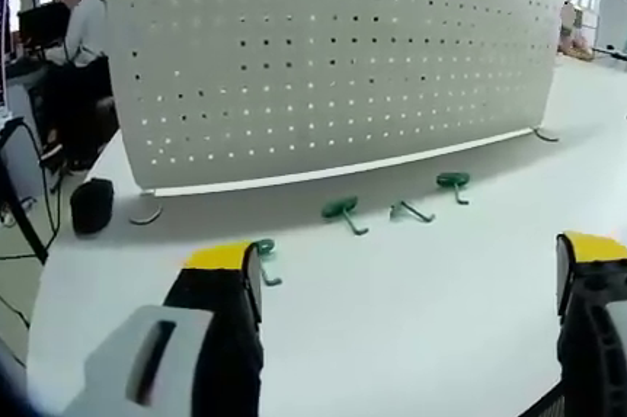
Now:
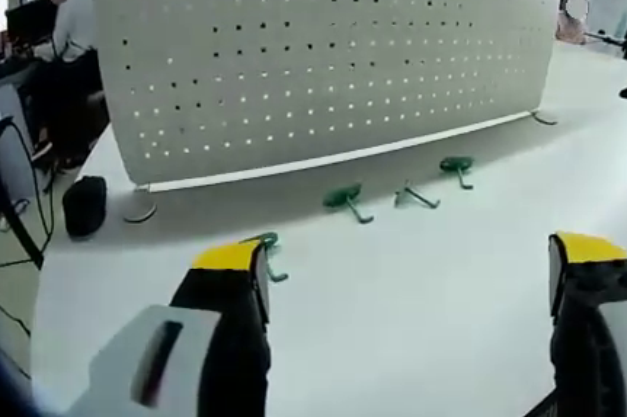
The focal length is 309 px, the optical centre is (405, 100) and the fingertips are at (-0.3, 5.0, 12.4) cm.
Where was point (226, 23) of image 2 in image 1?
[231, 39]
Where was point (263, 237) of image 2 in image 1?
[260, 242]
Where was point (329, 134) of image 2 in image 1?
[329, 147]
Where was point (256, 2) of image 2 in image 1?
[260, 19]
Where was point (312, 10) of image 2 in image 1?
[313, 28]
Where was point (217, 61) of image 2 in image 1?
[222, 74]
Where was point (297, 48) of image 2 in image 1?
[298, 65]
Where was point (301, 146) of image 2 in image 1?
[302, 158]
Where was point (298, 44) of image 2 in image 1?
[300, 61]
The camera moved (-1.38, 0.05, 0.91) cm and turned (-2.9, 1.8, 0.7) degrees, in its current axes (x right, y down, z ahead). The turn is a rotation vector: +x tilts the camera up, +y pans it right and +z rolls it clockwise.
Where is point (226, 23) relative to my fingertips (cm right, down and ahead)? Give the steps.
Same point in image 1: (231, 39)
Lens distortion: too large to triangulate
Estimated depth: about 26.3 cm
Right of the camera: about -17.9 cm
Down from the camera: about -7.6 cm
Offset = (right, down, depth) - fingertips = (-17.9, -7.6, 26.3) - (-0.3, 5.0, 12.4) = (-17.6, -12.6, 13.9) cm
Would closing now pinch that exact spot? no
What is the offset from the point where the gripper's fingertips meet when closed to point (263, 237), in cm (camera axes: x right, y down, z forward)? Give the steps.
Same point in image 1: (260, 242)
Lens distortion: too large to triangulate
Estimated depth: about 22.9 cm
Right of the camera: about -12.4 cm
Down from the camera: about 11.9 cm
Offset = (right, down, depth) - fingertips = (-12.4, 11.9, 22.9) - (-0.3, 5.0, 12.4) = (-12.1, 6.9, 10.5) cm
Would closing now pinch that exact spot? no
